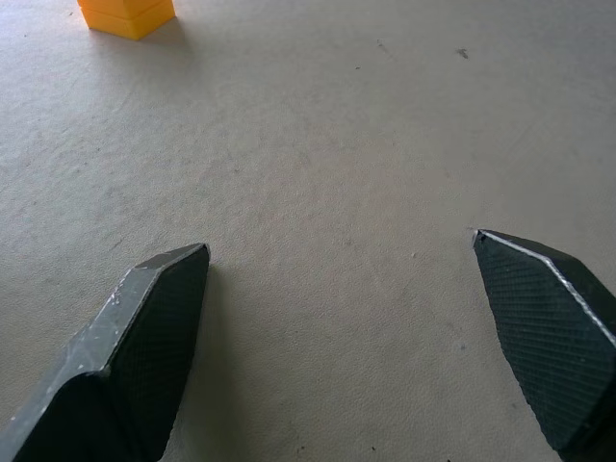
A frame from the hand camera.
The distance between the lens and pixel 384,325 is 0.096 meters.
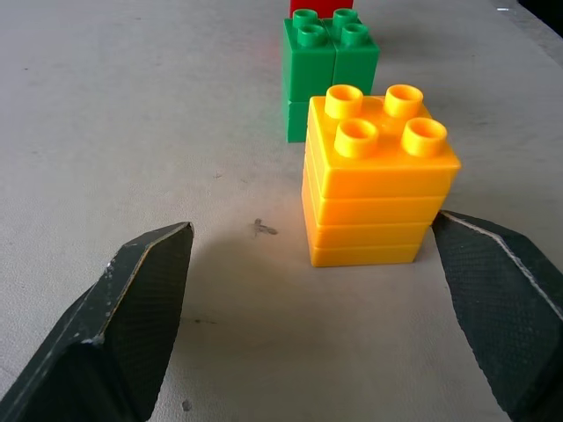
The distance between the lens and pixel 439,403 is 0.077 meters.
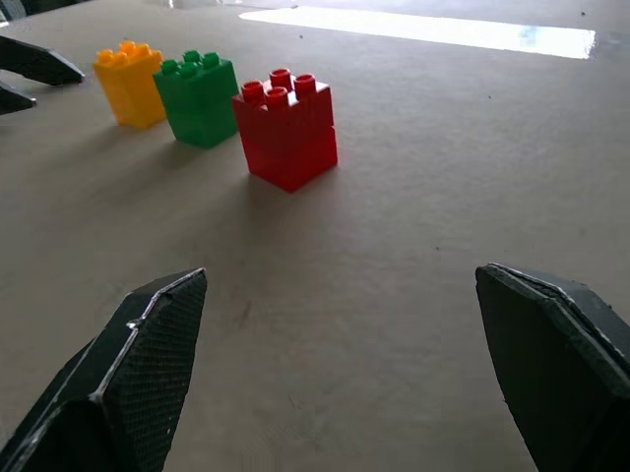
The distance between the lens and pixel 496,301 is 0.087 meters.
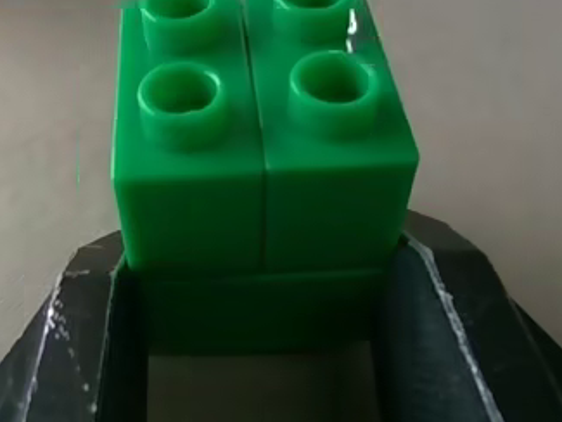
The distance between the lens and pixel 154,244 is 0.079 meters.
